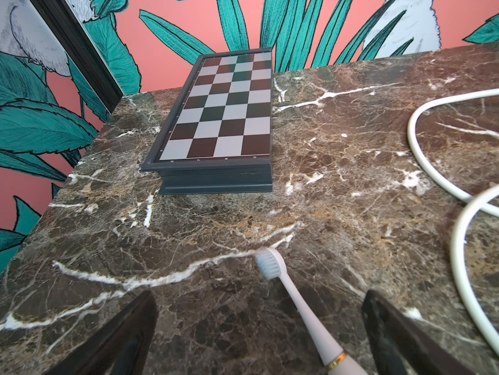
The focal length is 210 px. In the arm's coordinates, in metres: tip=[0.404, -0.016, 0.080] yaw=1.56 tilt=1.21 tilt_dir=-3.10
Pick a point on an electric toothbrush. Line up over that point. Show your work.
Electric toothbrush: pixel (301, 312)
Where the gripper would land: (271, 329)
Offset right in the image ≈ 0.021 m
Offset up in the image ≈ 0.006 m
Image right, in the arm's axes = (cos(yaw), sin(yaw)) = (cos(1.56), sin(1.56)) = (0.011, 1.000)
Image up, in the arm's axes = (-sin(yaw), cos(yaw)) = (-1.000, 0.011)
Move = offset right · image right + offset up · image up = 0.021 · (0.011, 1.000) + 0.006 · (-1.000, 0.011) = (-0.006, 0.021) m
New position = tip + move = (0.404, -0.016) + (-0.006, 0.021) = (0.398, 0.005) m
Distance to move = √((-0.006)² + 0.021²) = 0.022 m
Lined up before the move (within 0.02 m)? 0.022 ≥ 0.02, so no
